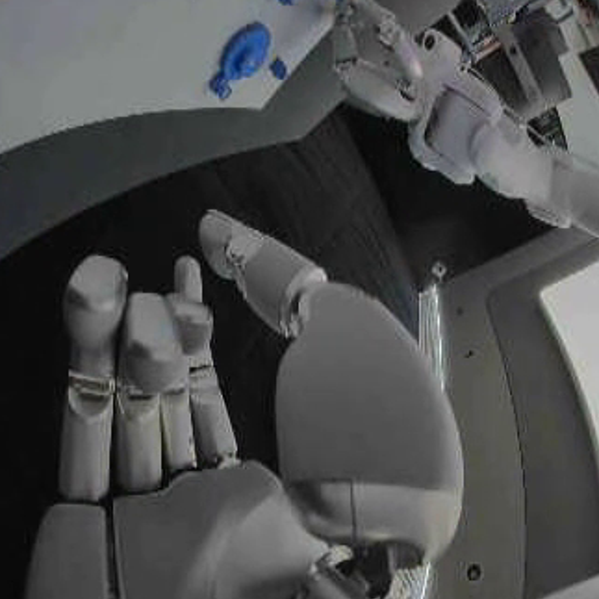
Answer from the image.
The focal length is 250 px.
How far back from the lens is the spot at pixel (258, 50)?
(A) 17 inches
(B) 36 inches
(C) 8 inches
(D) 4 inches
C
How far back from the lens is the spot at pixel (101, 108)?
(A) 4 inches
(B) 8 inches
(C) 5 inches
C
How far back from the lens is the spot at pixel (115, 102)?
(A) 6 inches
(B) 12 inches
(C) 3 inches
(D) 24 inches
A
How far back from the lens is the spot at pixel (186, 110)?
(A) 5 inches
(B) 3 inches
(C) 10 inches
C
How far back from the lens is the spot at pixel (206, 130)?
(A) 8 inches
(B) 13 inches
B
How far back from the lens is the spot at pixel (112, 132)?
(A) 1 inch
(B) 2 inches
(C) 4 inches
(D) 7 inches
D
